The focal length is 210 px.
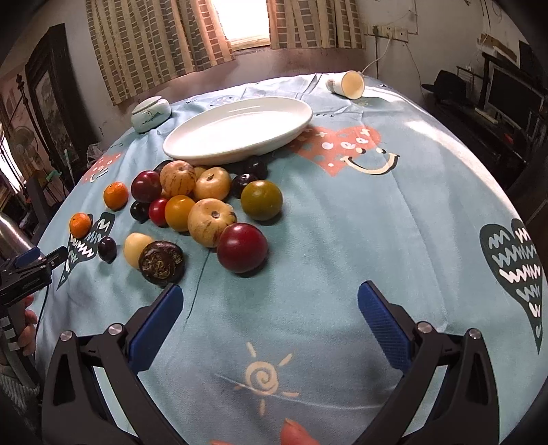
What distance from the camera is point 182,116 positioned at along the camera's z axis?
0.503 m

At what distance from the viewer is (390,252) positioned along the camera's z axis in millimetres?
156

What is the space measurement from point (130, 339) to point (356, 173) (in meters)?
0.252

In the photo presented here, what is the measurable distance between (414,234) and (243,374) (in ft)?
0.592

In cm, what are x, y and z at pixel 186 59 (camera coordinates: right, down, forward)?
(-41.7, -81.0, 74.3)

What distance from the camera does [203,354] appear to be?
5.07 inches

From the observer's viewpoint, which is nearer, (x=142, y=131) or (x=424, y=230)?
(x=424, y=230)

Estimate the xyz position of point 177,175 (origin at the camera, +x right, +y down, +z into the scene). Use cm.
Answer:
(-9.9, -5.0, 20.1)

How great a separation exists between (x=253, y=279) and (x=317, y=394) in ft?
0.338

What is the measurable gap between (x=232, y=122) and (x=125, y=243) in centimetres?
30.9

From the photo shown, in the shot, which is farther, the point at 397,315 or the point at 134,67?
the point at 134,67

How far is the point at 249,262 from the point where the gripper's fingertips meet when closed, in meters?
0.033

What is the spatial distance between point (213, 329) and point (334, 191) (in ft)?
0.575

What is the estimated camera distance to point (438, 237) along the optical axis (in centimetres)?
14.9

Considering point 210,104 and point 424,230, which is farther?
point 210,104

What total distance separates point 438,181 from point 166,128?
1.919 ft

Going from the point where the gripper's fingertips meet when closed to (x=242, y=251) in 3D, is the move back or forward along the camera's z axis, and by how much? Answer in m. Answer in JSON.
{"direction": "forward", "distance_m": 0.025}

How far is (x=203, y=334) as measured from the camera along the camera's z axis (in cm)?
14.0

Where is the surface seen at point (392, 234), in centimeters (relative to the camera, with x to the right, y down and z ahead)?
(10.9, 1.0, 16.7)

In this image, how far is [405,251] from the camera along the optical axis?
15.2 centimetres

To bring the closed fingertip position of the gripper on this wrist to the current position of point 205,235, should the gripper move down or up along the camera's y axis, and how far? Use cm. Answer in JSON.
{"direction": "up", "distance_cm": 2.6}

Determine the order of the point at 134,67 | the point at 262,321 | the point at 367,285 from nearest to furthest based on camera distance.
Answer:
the point at 367,285 → the point at 262,321 → the point at 134,67

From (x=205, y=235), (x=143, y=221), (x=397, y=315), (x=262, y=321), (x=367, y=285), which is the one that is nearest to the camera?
(x=397, y=315)

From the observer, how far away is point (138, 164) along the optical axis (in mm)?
365

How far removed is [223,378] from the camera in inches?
4.51

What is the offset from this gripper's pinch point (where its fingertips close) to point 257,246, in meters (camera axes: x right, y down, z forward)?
(-0.012, -0.019, 0.029)

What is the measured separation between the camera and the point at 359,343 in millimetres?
117
